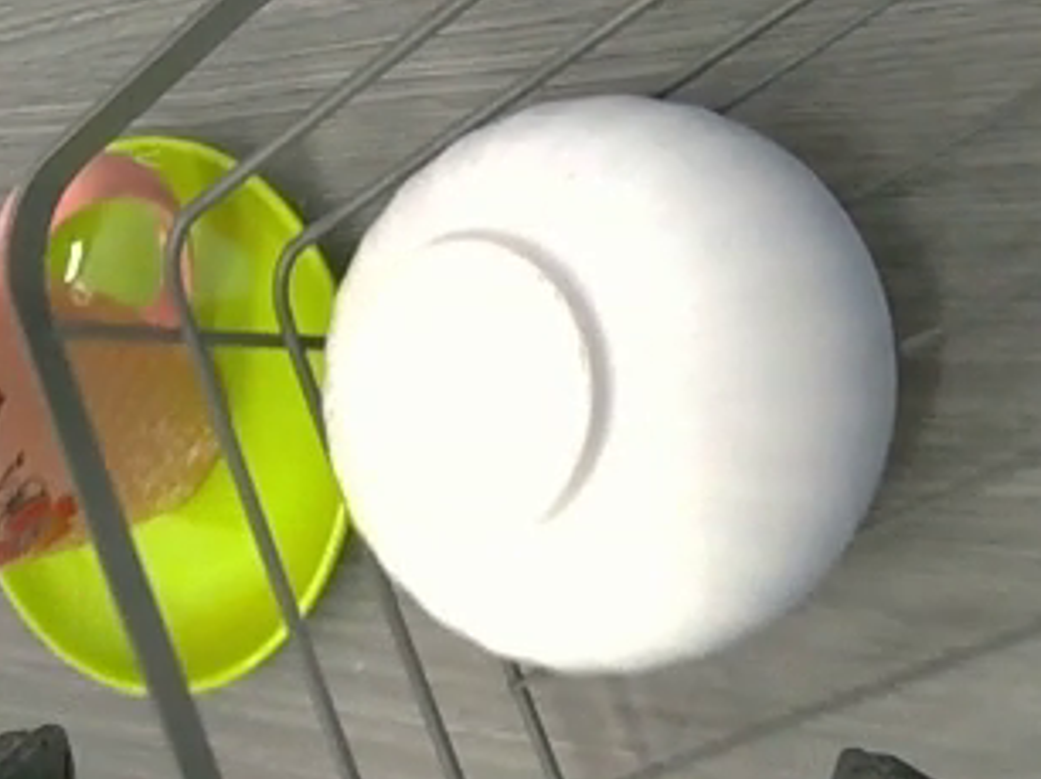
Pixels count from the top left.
If the robot picked up the lime-green plate at (x=192, y=545), which horizontal direction would it need to carry it to reach the white bowl at (x=614, y=365)?
Right
is the lime-green plate at (x=192, y=545) down or up from the white bowl at (x=614, y=365) in the frame
Down
With the gripper camera view in mind, would the white bowl at (x=614, y=365) be wider than 300 millimeters?
Nope
